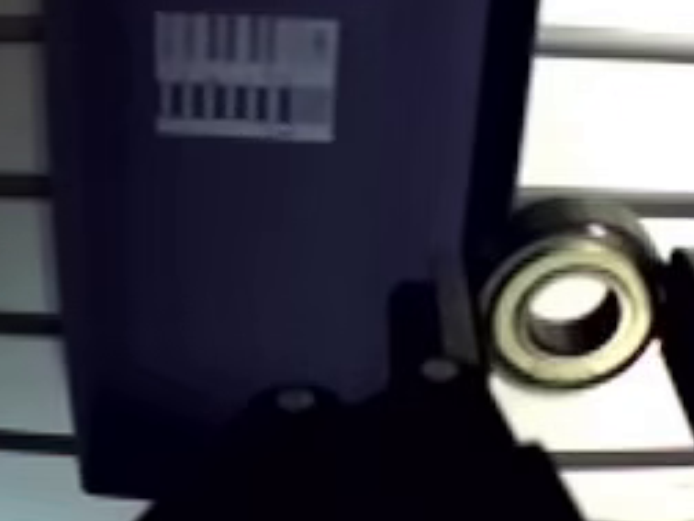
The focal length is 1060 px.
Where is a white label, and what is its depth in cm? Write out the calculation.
Pixel: (246, 67)
Endpoints: (155, 72), (334, 81)
Apparent size = √((334 - 155)² + (81 - 72)²) = 179 px
Real size ≈ 5.0 cm
Distance from the camera = focal length × real size / apparent size = 1060 × 5.0 / 179 = 29.6 cm
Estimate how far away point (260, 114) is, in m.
0.30
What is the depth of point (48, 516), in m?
0.37
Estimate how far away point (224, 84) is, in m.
0.29
